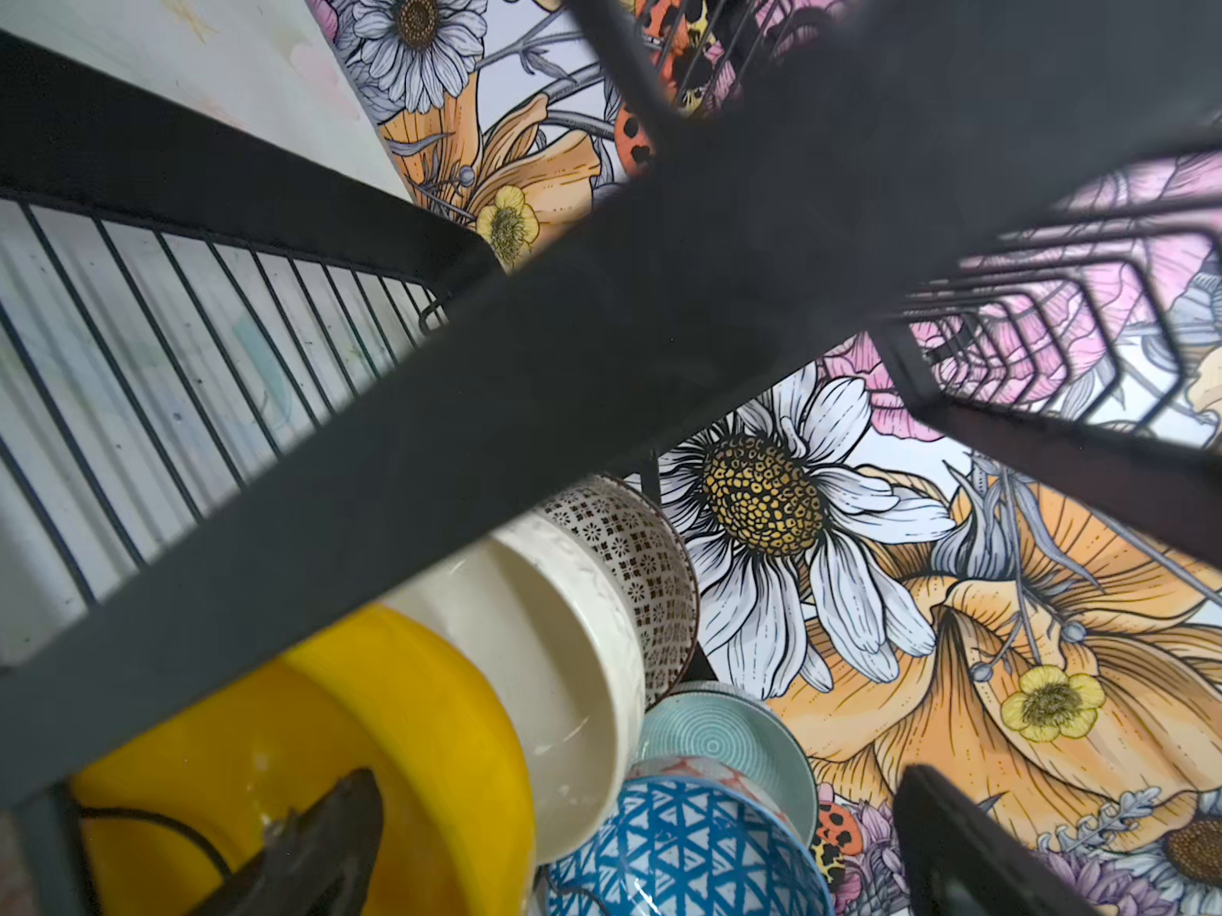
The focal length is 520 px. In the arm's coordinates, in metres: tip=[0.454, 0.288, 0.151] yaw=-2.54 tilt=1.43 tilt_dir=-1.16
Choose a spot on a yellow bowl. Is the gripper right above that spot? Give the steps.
Yellow bowl: pixel (372, 697)
Going straight down, the gripper lands at: (511, 838)
Error right in the picture ~ -0.039 m
Error up in the picture ~ 0.011 m
Picture right, in the arm's axes = (cos(yaw), sin(yaw)) = (cos(-2.54), sin(-2.54)) = (-0.824, -0.566)
Picture up, in the arm's axes = (-sin(yaw), cos(yaw)) = (0.566, -0.824)
Move = error right * picture right + error up * picture up = -0.039 * (-0.824, -0.566) + 0.011 * (0.566, -0.824) = (0.038, 0.013) m
Goal = tip + move = (0.454, 0.288) + (0.038, 0.013) = (0.492, 0.301) m
Distance to move = sqrt(0.038**2 + 0.013**2) = 0.040 m
Lined up (within 0.02 m)? 0.040 >= 0.02, so no
